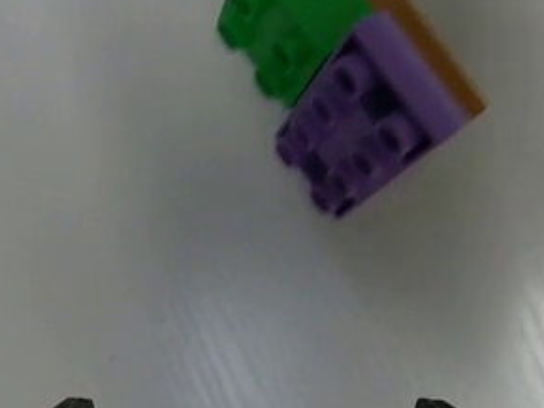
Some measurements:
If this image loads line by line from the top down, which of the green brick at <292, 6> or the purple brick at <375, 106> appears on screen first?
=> The green brick.
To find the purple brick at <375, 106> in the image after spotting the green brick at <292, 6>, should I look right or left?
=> Right.
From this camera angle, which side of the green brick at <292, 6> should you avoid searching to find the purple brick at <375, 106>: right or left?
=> Left.
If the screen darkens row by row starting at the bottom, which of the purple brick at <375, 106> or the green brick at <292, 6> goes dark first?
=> The purple brick.
